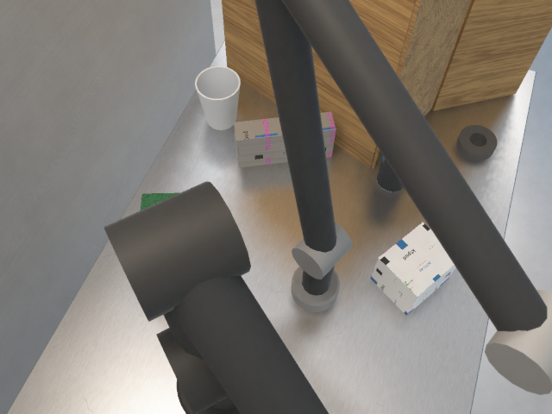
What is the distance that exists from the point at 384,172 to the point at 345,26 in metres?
0.58

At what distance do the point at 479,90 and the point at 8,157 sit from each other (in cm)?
83.8

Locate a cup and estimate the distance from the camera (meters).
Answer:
(219, 88), 1.100 meters

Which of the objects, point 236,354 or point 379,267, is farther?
point 379,267

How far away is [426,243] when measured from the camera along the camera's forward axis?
35.58 inches

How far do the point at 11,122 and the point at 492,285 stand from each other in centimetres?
67.6

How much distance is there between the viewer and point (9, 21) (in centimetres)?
75.7

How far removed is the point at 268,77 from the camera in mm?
1102

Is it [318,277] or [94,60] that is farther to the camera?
[94,60]

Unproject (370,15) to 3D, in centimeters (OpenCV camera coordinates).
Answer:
(13.2, -26.8, 81.7)

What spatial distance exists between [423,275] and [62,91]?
0.63 meters

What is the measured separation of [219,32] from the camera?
2.15 meters

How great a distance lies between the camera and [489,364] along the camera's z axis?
153.7cm

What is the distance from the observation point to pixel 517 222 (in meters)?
1.76

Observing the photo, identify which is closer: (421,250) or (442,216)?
(442,216)

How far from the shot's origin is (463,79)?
1.08m

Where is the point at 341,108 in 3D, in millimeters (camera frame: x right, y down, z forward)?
(113, -171, 1011)

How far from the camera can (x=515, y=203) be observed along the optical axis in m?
1.79
